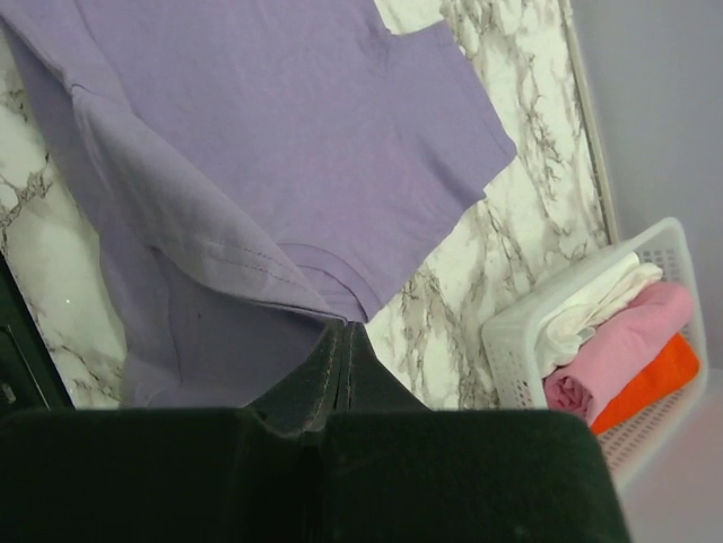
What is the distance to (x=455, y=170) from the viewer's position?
1.716 feet

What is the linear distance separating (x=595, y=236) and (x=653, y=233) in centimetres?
10.8

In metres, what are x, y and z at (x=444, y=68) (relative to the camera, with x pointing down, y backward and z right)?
(-0.239, -0.513, 0.093)

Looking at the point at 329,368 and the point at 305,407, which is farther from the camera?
the point at 329,368

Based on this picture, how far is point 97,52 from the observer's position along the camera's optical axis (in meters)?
0.334

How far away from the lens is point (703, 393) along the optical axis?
2.052 feet

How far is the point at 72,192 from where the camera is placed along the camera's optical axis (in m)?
0.326

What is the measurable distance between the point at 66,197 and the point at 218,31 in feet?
0.621

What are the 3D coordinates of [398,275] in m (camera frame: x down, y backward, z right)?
(0.002, -0.481, 0.036)

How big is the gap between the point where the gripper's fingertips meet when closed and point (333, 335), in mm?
19

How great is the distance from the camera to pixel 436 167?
0.508 meters

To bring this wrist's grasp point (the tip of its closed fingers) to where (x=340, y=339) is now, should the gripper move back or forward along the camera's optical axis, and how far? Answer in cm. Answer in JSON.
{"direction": "back", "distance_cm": 2.3}

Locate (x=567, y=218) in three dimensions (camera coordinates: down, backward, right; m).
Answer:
(-0.079, -0.633, 0.291)

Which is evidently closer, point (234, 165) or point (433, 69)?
point (234, 165)

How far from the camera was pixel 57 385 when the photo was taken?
326 millimetres

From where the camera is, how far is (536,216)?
59.8 cm

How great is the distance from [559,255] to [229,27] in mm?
498

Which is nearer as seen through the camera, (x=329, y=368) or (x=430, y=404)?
(x=329, y=368)

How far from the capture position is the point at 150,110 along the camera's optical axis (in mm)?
356

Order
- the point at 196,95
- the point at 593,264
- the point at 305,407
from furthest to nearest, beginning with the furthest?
the point at 593,264
the point at 196,95
the point at 305,407

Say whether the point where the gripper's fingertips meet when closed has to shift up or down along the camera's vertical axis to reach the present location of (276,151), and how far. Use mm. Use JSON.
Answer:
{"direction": "up", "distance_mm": 133}

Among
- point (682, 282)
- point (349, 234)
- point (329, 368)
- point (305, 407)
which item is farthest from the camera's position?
point (682, 282)

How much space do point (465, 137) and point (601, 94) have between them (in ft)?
0.935

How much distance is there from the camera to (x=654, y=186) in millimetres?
641

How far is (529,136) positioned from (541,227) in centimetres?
12.4

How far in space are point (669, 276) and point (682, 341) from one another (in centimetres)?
9.2

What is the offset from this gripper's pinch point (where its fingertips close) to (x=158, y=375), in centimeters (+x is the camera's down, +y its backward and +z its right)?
(5.7, -18.4, -14.9)
